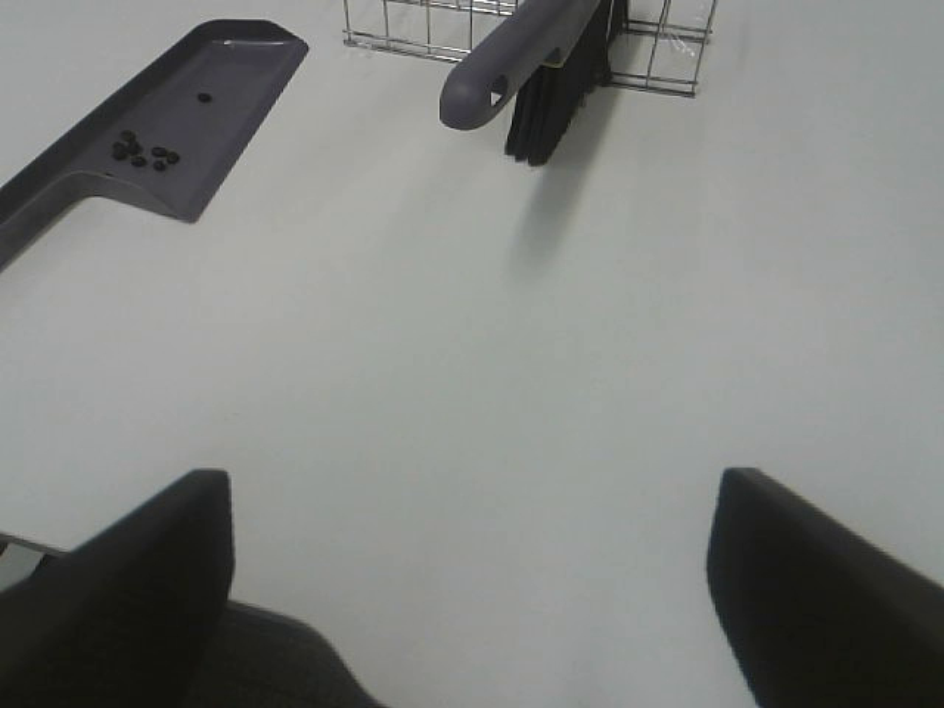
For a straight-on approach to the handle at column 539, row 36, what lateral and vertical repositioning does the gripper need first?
45 mm to the right, 77 mm up.
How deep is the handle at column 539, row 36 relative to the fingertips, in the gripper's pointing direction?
351 mm.
